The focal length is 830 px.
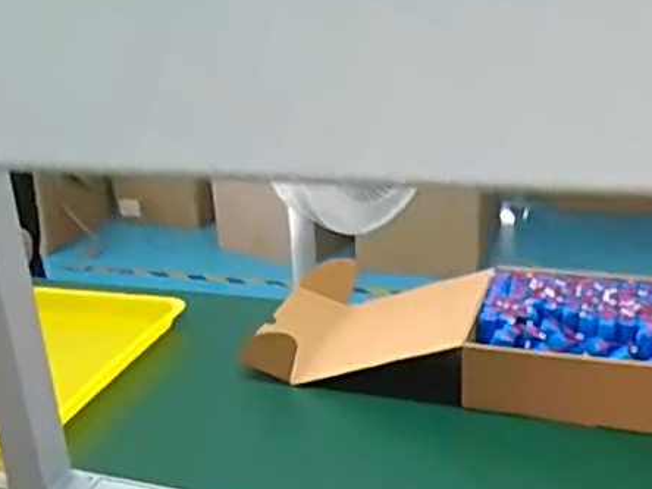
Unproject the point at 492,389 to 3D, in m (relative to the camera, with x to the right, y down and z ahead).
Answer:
(0.157, 0.137, 0.787)

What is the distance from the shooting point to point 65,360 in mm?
852

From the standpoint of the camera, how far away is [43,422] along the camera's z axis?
28.01 inches

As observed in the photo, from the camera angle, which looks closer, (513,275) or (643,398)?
(643,398)

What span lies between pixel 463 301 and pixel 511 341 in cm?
16.7

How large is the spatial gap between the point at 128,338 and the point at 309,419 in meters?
0.227

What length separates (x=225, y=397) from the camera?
87.7cm

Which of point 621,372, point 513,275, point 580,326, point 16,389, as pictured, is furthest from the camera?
point 513,275

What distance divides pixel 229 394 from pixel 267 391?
4.1cm

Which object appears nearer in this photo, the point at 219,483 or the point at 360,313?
the point at 219,483

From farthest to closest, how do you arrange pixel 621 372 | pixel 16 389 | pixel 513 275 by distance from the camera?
pixel 513 275 > pixel 621 372 > pixel 16 389

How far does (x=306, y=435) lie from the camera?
919mm

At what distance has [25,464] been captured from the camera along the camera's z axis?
2.336 ft

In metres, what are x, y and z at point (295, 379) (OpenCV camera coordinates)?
(-0.033, 0.146, 0.899)

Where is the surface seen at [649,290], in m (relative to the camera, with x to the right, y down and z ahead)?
(0.336, 0.048, 0.875)

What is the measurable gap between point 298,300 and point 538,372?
1.075 ft

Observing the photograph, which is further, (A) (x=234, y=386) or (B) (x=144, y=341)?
(B) (x=144, y=341)

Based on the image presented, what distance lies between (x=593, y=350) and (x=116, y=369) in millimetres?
501

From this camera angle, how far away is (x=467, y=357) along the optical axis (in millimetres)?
787

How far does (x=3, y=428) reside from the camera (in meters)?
0.706

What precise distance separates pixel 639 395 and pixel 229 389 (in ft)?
1.327

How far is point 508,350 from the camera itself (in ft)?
2.544

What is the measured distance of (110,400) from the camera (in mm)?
890
